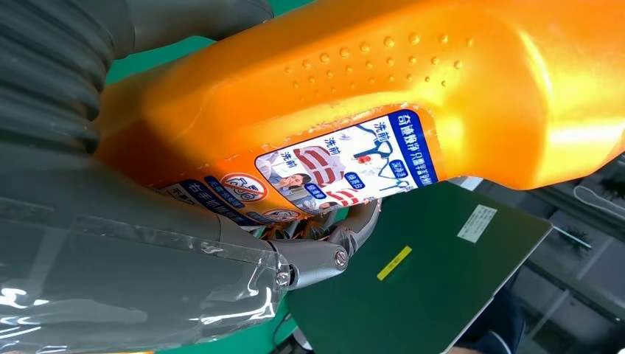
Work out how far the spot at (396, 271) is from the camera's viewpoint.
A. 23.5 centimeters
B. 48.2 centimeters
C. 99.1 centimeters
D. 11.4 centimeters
A
